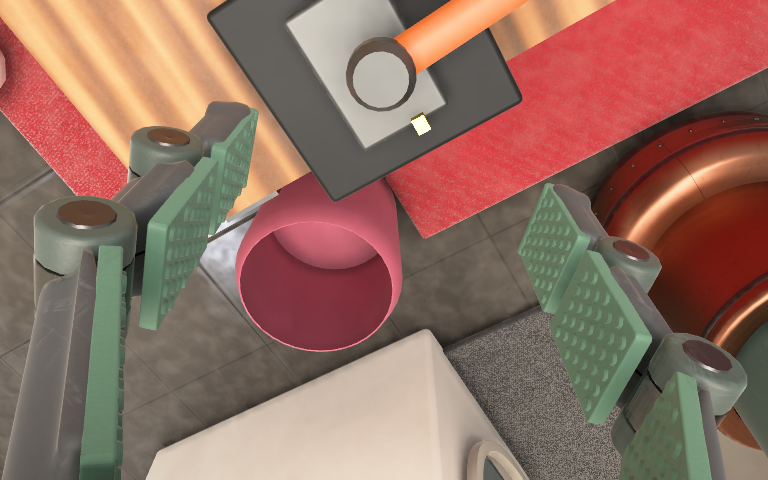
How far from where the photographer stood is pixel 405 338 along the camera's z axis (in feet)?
4.864

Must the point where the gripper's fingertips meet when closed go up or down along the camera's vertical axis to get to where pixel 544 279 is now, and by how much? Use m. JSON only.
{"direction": "down", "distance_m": 0.019}

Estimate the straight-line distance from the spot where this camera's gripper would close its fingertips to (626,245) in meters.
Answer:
0.060

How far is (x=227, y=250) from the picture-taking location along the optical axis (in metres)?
1.393

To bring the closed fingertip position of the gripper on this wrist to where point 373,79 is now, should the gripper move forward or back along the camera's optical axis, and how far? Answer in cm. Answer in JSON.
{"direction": "forward", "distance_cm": 13.9}

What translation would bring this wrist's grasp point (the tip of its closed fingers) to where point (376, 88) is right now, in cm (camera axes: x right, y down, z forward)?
(-0.7, -6.7, 14.1)

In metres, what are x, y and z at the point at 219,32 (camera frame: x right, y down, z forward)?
(-0.096, -0.121, 0.364)

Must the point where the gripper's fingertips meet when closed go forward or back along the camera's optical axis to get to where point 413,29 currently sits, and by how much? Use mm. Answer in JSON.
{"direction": "forward", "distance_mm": 146}

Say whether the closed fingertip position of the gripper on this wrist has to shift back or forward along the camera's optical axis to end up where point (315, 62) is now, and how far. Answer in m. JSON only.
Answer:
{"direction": "forward", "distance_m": 0.189}

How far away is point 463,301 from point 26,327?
1051 millimetres

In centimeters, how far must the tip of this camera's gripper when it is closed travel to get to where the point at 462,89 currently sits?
22.7

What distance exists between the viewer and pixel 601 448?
1.627 m

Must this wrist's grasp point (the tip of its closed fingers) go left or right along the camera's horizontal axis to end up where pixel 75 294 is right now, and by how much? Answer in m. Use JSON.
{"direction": "left", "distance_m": 0.049}

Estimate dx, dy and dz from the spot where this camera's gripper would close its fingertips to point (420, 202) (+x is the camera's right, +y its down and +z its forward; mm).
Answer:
(73, -70, 1127)

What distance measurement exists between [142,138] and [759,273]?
974mm

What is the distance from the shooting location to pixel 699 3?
3.618 feet

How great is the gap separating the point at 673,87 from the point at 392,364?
817 mm

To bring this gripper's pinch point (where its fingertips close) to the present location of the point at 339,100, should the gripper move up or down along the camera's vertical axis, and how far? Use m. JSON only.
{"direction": "up", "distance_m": 0.074}

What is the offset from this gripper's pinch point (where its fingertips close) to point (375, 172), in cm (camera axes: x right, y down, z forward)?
(-0.9, -3.5, 23.4)

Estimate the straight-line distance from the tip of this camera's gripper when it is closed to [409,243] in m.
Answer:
1.208
